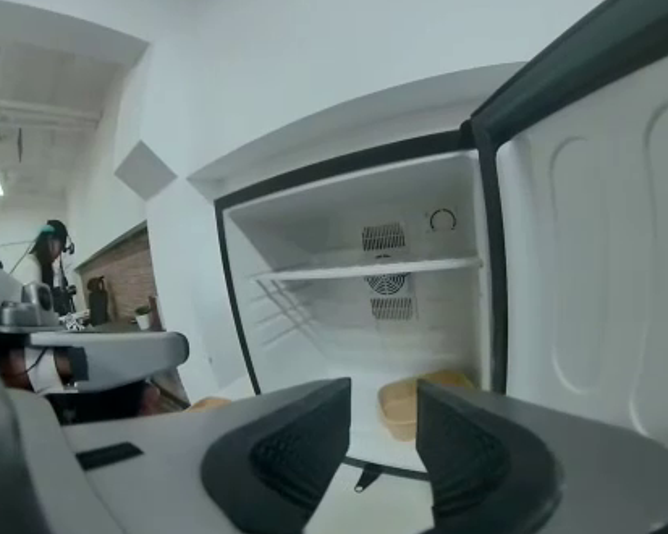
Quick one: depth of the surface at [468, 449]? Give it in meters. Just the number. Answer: 0.066
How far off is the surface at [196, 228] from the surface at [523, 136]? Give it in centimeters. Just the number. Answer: 109.1
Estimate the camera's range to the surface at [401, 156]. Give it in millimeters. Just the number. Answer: 231
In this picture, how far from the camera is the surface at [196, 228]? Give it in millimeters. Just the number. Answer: 963
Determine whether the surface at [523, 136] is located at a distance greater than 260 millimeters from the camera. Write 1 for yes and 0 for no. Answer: 0
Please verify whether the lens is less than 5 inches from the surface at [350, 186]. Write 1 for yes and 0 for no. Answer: 0
